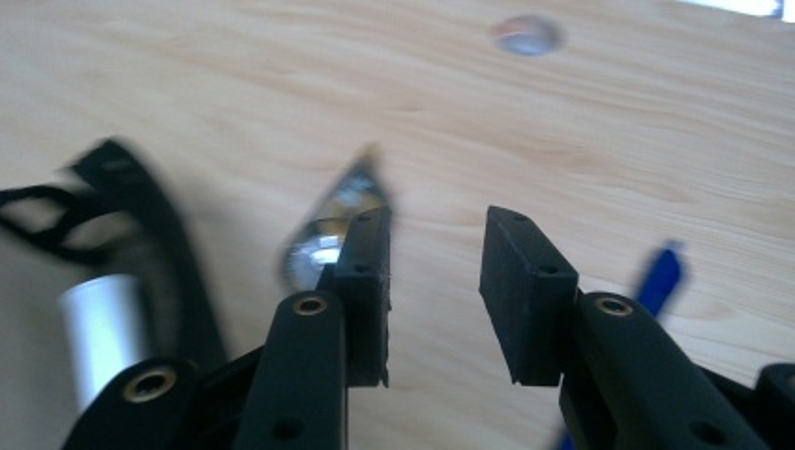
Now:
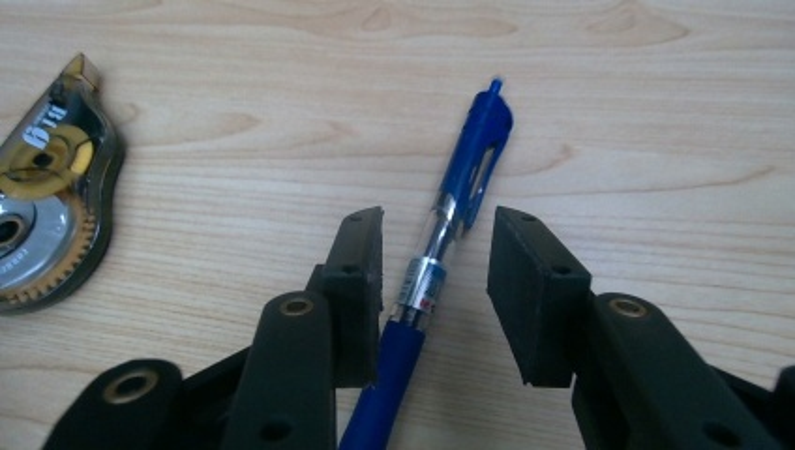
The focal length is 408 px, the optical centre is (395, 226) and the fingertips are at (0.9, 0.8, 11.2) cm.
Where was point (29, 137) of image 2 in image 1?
[338, 197]
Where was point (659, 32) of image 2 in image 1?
out of view
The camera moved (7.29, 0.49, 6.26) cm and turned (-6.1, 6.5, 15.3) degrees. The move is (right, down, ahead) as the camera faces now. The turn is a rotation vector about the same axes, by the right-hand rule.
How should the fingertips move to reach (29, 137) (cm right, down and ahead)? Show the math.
Same point in image 1: (338, 197)
Lens distortion: small
Corrected for the turn = (338, 197) rotated by (6.1, -6.5, -15.3) degrees = (278, 175)
Shift in x = 278 - 29 = 249 px
Pixels from centre = 278 - 395 = -117 px
Depth = (focal length × move right - pixels from centre × move ahead) / shift = (408 × 7.29 - (-117) × 6.26) / 249 = (2974.32 - (-732.42)) / 249 = 3706.74 / 249 = 14.9 cm
Right of the camera = (x - centre x) × depth / focal length = (29 - 395) × 14.9 / 408 = -13.4 cm
Down from the camera = (y - centre y) × depth / focal length = (137 - 226) × 14.9 / 408 = -3.3 cm
From the fingertips = (right, down, depth) - fingertips = (-13.4, -3.3, 14.9) - (0.9, 0.8, 11.2) = (-14.3, -4.1, 3.7) cm
If I closed now, would that point be between the fingertips? no
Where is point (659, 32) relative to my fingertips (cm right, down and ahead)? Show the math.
Same point in image 1: out of view, so can't triangulate
Estimated depth ≈ 16.2 cm
Right of the camera ≈ 10.6 cm
Down from the camera ≈ -7.8 cm
From the fingertips = (right, down, depth) - fingertips = (10.6, -7.8, 16.2) - (0.9, 0.8, 11.2) = (9.7, -8.6, 5.0) cm
If I closed now, would that point be between the fingertips? no
